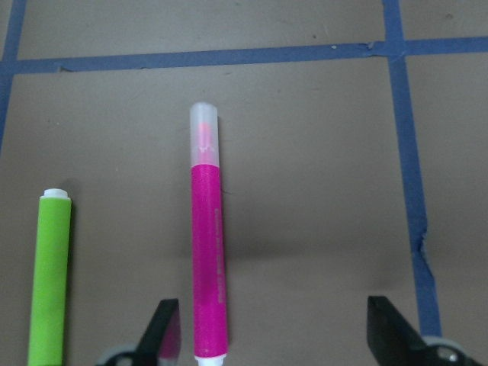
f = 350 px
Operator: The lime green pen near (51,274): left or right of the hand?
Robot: Hmm, left.
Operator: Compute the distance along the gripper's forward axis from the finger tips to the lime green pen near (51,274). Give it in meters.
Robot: Around 0.022 meters forward.
